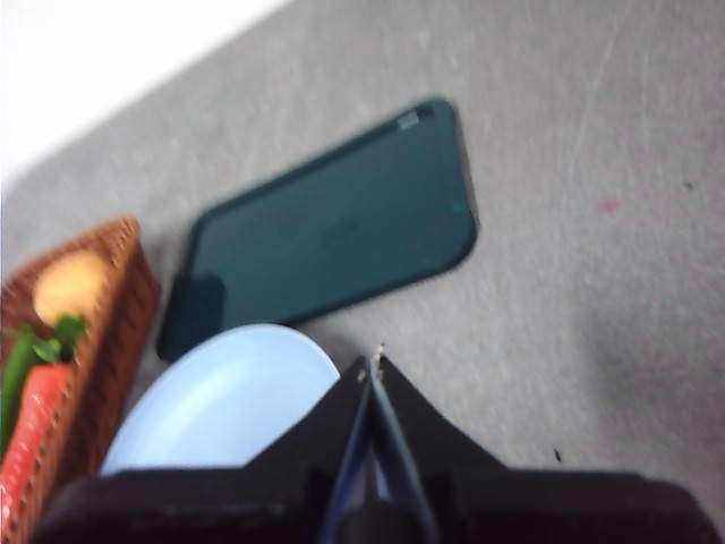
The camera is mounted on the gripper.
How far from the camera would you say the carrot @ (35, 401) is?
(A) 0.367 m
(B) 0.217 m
A
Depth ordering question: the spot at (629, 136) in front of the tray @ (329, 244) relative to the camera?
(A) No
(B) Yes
B
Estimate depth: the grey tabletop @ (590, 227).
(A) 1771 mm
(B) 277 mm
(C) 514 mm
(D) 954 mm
B
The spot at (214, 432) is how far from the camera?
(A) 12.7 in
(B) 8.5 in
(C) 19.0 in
A
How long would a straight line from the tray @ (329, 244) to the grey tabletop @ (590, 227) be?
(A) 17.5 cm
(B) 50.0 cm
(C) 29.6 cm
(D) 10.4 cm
A
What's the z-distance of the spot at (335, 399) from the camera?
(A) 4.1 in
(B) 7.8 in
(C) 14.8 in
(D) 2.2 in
A
